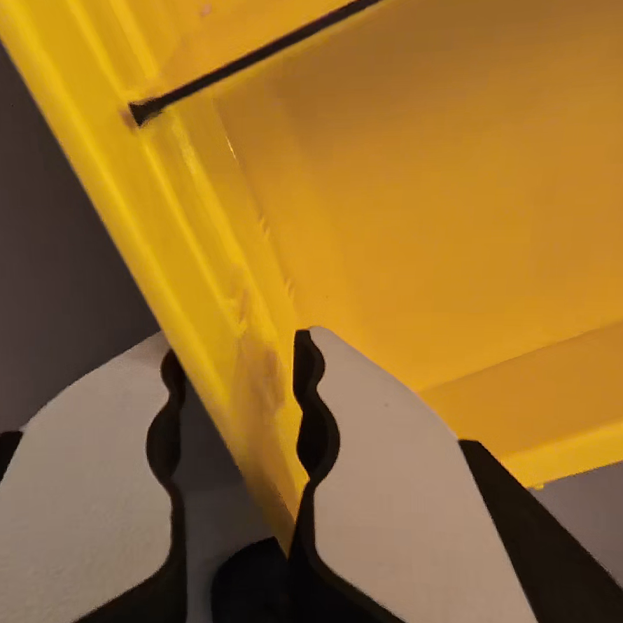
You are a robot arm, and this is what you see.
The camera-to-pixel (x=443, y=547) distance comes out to 74 millimetres.
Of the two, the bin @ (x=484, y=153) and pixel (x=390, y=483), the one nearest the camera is pixel (x=390, y=483).
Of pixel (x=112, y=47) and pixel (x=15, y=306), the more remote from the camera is pixel (x=15, y=306).
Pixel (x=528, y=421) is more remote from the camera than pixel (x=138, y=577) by 130 millimetres.
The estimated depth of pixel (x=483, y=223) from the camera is 206 millimetres.
